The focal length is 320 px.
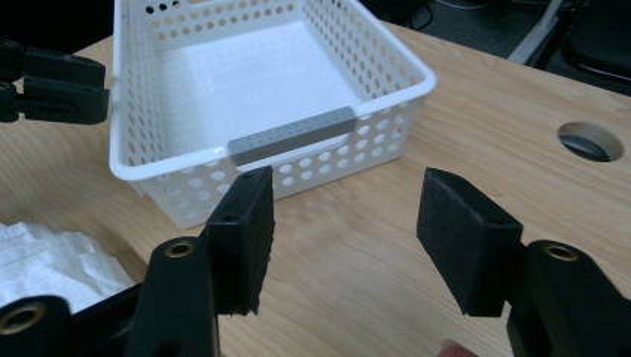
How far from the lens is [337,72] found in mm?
357

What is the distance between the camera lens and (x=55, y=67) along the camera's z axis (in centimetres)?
20.3

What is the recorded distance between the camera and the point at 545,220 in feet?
0.781

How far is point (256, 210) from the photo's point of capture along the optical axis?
0.258 feet

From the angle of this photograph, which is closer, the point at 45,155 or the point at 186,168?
the point at 186,168

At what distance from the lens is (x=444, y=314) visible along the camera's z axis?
201 millimetres

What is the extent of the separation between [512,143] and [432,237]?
0.243 meters

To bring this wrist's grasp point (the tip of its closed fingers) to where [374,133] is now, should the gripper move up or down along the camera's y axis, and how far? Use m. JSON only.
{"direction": "up", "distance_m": 0.040}

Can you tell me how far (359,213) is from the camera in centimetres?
24.9

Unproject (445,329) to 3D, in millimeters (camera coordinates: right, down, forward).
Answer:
(80, 92, 196)

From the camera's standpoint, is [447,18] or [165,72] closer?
[165,72]

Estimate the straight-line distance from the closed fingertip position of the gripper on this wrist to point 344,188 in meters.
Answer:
0.153

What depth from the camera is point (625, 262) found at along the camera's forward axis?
217 mm

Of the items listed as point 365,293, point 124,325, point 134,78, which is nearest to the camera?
point 124,325

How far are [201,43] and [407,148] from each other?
0.971 feet

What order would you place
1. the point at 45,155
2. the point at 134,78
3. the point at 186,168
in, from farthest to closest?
the point at 45,155 > the point at 134,78 > the point at 186,168

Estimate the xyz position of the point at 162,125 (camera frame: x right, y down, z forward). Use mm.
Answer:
(-142, -49, 302)

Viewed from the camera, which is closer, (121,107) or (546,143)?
(121,107)

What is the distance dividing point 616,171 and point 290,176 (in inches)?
10.46

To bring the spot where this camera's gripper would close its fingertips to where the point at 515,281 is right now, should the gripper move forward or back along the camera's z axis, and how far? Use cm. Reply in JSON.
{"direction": "back", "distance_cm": 4.2}

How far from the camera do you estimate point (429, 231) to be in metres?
0.097

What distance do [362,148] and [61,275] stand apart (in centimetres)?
20.2

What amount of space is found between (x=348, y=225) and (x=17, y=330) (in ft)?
0.680

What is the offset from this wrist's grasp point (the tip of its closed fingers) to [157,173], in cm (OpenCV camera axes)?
(-9.6, -0.9, 6.7)

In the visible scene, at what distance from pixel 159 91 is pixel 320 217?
0.736 ft

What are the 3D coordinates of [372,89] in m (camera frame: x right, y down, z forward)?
(0.053, -0.081, 0.298)

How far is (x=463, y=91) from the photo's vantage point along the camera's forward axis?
1.091 ft
